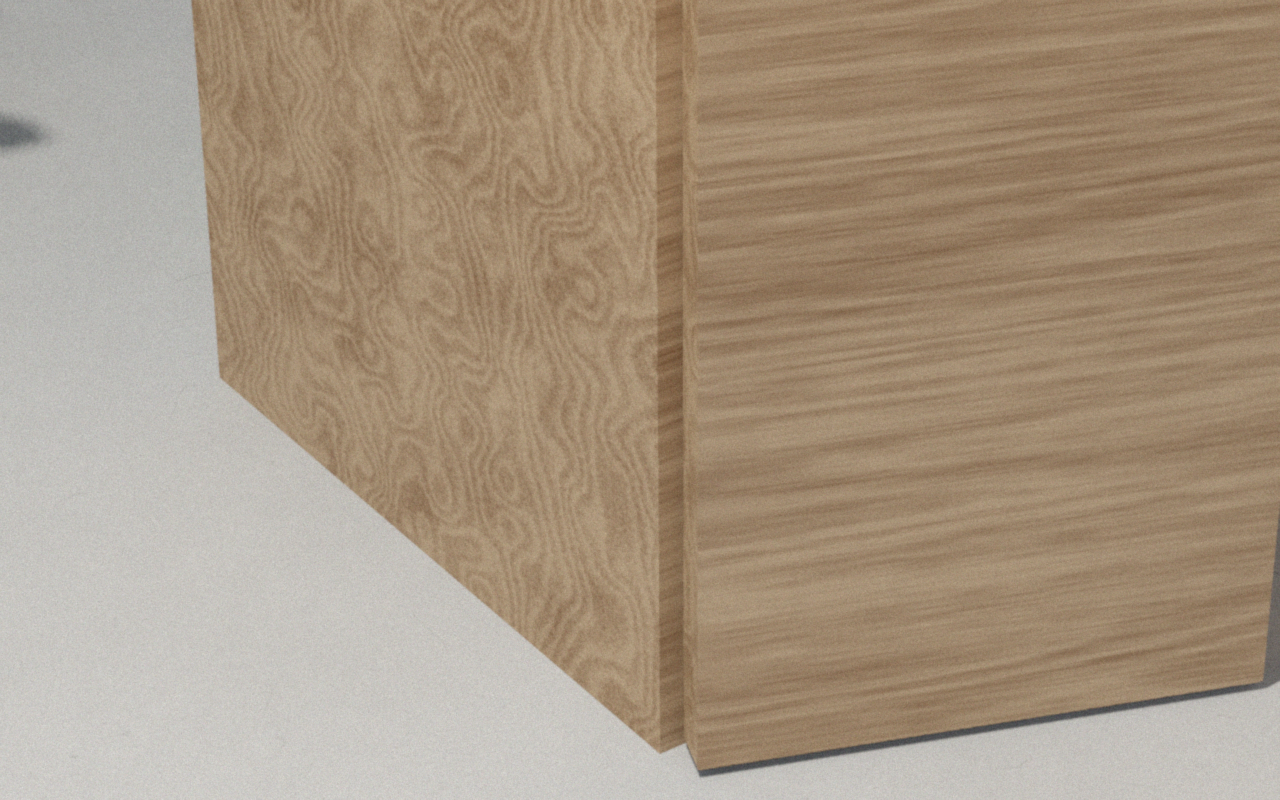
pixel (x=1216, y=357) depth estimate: 93.3 centimeters
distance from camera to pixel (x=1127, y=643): 97.1 centimeters
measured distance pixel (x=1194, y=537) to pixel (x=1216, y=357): 5.2 centimeters
